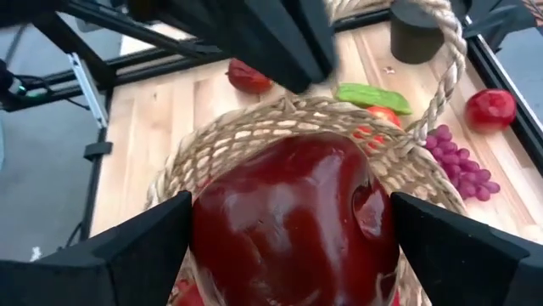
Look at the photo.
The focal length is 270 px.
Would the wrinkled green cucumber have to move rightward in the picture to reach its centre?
no

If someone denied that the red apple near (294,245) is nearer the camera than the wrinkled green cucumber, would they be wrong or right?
wrong

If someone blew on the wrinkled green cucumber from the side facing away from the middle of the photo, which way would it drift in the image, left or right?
left

